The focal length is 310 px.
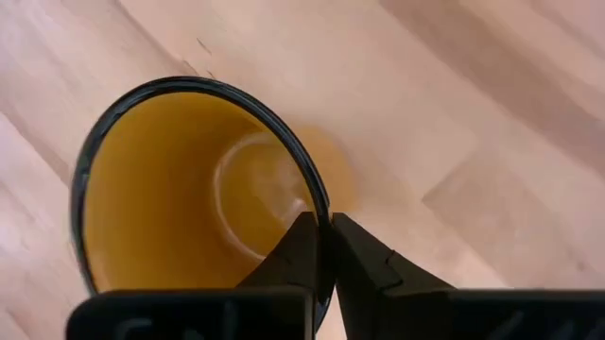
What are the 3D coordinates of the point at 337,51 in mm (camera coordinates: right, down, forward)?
(22, -74, 189)

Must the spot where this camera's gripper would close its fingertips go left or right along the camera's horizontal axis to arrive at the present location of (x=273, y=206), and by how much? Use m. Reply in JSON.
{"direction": "left", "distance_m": 0.025}

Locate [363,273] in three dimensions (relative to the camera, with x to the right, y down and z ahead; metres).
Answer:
(0.015, 0.024, 0.072)

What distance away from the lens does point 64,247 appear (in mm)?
251

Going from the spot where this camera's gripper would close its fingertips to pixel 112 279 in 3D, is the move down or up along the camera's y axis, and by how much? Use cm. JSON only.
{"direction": "down", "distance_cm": 2.6}

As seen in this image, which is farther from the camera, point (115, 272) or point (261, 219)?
point (261, 219)

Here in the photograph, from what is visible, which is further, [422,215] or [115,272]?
[422,215]

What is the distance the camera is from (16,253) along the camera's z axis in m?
0.264

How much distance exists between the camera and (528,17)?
0.164 metres

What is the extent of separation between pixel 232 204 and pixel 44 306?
22.3 cm

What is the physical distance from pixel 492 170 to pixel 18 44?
1.171 feet

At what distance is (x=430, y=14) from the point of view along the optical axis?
0.575 feet

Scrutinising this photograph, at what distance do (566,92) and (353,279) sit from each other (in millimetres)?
169

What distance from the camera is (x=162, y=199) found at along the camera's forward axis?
0.149 meters

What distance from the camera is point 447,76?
176mm

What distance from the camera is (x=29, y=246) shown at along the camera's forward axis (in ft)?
0.853

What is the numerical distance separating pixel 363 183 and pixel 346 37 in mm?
90

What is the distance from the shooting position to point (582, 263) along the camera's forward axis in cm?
16.8

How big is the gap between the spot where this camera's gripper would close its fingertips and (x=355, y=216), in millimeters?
89

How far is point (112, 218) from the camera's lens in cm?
13.3

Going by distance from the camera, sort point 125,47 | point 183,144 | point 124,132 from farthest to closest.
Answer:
1. point 125,47
2. point 183,144
3. point 124,132

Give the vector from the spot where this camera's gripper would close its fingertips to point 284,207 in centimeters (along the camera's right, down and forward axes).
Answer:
(-1.9, 0.0, 5.8)

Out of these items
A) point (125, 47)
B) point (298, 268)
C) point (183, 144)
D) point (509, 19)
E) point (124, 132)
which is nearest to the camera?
point (298, 268)

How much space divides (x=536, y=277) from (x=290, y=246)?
17.1 centimetres

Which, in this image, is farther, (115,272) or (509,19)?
(509,19)

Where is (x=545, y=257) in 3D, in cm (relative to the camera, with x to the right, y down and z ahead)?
(13.8, 4.8, 17.2)
